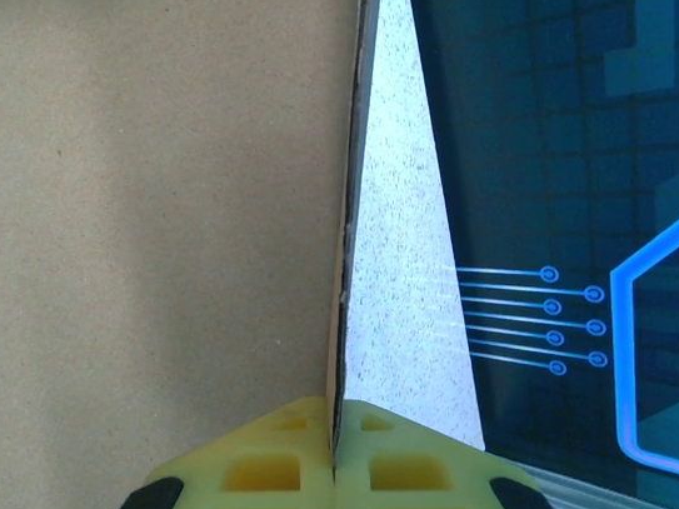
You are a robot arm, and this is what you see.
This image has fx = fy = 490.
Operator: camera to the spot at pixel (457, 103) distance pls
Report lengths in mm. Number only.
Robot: 460
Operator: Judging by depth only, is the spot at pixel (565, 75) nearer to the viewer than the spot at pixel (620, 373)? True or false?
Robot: true
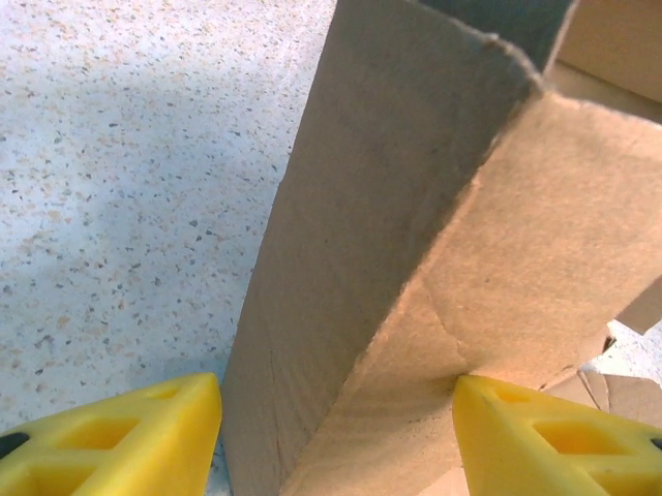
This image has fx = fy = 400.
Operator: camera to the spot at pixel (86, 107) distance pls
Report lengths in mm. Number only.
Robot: 210
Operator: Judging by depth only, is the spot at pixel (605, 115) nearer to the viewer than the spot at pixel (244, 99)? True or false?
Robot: true
